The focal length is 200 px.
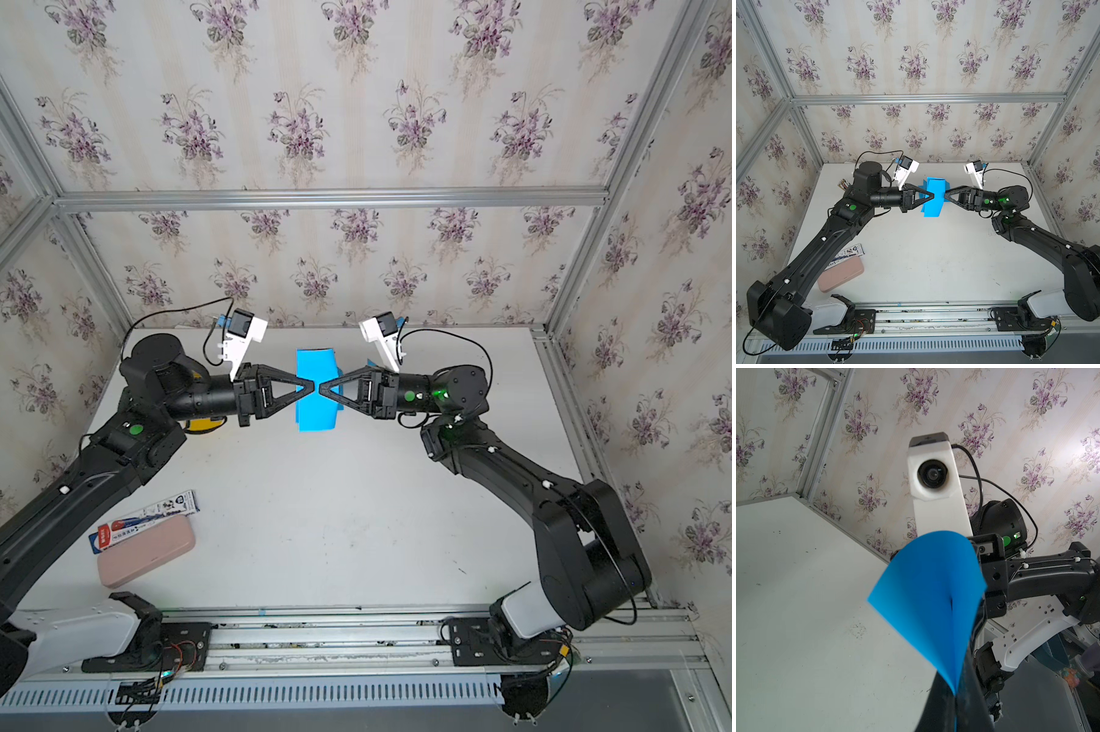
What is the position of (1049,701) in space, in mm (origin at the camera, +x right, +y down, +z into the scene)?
(466, 506, 650)

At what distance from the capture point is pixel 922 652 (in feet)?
0.238

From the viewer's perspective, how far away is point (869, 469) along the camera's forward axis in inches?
30.66

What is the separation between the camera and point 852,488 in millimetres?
822

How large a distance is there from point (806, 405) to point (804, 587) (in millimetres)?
497

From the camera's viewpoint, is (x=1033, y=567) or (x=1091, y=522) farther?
(x=1091, y=522)

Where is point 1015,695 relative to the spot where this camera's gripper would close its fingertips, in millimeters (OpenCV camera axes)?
(290, 382, 507)

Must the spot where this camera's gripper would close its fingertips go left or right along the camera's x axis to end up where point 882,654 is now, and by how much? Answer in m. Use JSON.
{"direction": "left", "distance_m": 0.098}

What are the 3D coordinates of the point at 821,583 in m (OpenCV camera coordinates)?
(-0.236, 0.081, 0.580)

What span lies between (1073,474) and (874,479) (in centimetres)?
69.4

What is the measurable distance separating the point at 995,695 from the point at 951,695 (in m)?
0.556

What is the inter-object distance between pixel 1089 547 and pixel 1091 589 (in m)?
0.482

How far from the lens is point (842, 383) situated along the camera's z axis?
675mm

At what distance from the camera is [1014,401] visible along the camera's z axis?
0.577 meters

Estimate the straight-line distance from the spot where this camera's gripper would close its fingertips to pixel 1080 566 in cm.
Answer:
34.8

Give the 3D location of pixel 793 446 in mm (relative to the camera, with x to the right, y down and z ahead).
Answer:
(-377, -305, 723)

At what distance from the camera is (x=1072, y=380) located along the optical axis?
516 mm

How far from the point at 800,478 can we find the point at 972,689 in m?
0.916

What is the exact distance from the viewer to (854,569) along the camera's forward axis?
2.210ft

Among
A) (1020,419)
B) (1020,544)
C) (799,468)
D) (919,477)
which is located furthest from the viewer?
(799,468)

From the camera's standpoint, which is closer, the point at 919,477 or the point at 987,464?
the point at 919,477

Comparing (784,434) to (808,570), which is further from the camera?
(784,434)

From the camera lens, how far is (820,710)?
393 millimetres

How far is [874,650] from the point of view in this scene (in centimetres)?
51.2

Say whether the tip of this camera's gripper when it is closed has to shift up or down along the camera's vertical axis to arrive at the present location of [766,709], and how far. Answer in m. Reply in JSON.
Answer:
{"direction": "down", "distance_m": 0.180}

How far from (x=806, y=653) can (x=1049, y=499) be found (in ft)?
2.567

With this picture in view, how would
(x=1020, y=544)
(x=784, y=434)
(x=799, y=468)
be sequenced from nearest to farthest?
1. (x=1020, y=544)
2. (x=784, y=434)
3. (x=799, y=468)
